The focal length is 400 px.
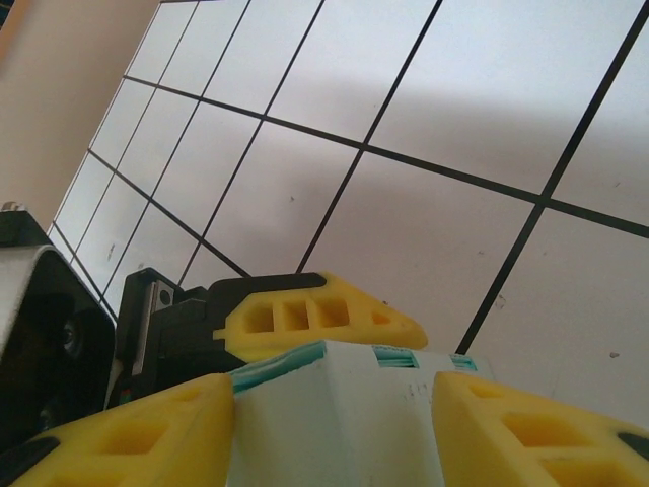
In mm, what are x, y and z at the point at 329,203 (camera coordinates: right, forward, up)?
(3, 229, 25)

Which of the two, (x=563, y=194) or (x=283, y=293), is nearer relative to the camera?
(x=283, y=293)

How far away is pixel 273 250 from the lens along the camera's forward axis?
24.6cm

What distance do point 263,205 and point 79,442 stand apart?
0.209 metres

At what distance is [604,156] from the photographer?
0.151m

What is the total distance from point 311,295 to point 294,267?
10.0 cm

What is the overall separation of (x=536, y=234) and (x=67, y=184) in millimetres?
566

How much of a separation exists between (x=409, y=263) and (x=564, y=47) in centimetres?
11.5

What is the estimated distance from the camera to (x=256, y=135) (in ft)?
0.953

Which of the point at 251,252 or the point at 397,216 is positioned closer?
the point at 397,216

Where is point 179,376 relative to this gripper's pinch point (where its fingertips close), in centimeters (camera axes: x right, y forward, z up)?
(-4.9, 3.7, -0.8)

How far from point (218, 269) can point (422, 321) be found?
0.151m

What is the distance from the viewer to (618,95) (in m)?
0.154

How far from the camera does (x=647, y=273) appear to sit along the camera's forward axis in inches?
5.28

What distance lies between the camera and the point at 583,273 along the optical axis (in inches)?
5.72

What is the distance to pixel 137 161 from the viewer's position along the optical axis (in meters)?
0.397

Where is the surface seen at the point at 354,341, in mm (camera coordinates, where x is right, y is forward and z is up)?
(9, 122, -29)

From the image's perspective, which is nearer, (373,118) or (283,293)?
(283,293)

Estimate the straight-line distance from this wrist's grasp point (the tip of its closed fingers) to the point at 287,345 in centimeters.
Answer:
3.2

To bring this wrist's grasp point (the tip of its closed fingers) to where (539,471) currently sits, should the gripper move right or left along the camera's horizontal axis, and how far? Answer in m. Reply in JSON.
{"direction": "right", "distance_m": 0.028}

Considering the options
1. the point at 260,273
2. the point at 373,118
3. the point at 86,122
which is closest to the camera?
the point at 373,118

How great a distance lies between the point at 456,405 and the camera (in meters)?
0.078

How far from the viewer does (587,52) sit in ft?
0.543

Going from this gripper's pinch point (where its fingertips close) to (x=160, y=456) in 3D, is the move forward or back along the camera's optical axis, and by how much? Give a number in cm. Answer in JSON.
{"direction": "back", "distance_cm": 3.3}

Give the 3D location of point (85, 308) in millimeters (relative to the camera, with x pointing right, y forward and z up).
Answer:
(-62, 104, -16)

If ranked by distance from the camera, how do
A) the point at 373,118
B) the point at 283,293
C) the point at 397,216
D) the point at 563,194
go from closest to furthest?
1. the point at 283,293
2. the point at 563,194
3. the point at 397,216
4. the point at 373,118

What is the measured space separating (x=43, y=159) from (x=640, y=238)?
1.993 feet
